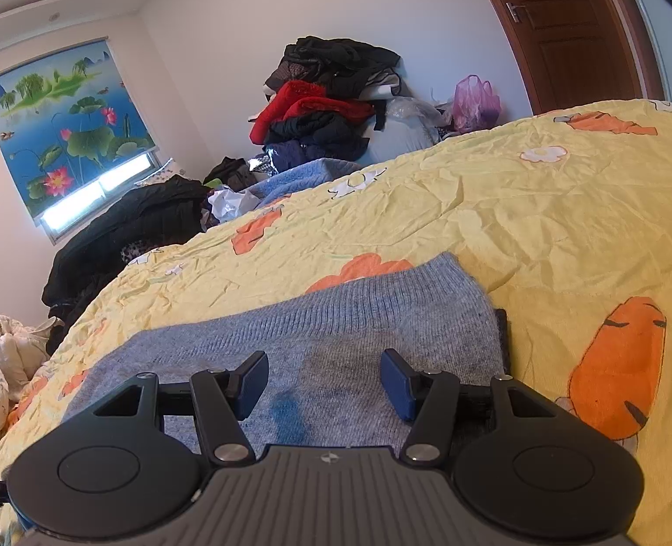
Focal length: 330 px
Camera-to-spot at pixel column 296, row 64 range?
about 1.58 metres
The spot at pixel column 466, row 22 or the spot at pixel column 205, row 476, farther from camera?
the spot at pixel column 466, row 22
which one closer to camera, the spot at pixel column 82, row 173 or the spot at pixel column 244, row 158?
the spot at pixel column 82, row 173
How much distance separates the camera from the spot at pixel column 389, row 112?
about 1.62 metres
